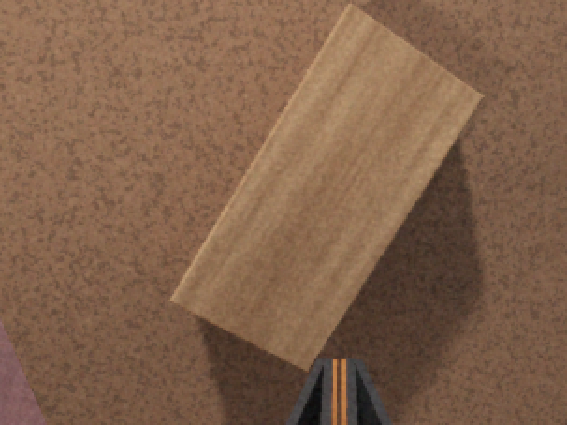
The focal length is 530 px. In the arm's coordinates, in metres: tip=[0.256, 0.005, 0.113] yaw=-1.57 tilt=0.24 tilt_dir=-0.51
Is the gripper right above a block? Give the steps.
Block: at (328, 191)
Spot straight below the gripper: (329, 344)
Offset right in the picture ≈ -0.002 m
Offset up in the picture ≈ 0.039 m
Picture right, in the arm's axes = (cos(yaw), sin(yaw)) = (cos(-1.57), sin(-1.57)) = (0.001, -1.000)
Picture up, in the arm's axes = (-sin(yaw), cos(yaw)) = (1.000, 0.001)
Move = offset right · picture right + offset up · picture up = -0.002 · (0.001, -1.000) + 0.039 · (1.000, 0.001) = (0.039, 0.002) m
Goal = tip + move = (0.256, 0.005) + (0.039, 0.002) = (0.295, 0.007) m
Distance to move = √(0.039² + 0.002²) = 0.039 m
Lined up (within 0.02 m)? 0.039 ≥ 0.02, so no
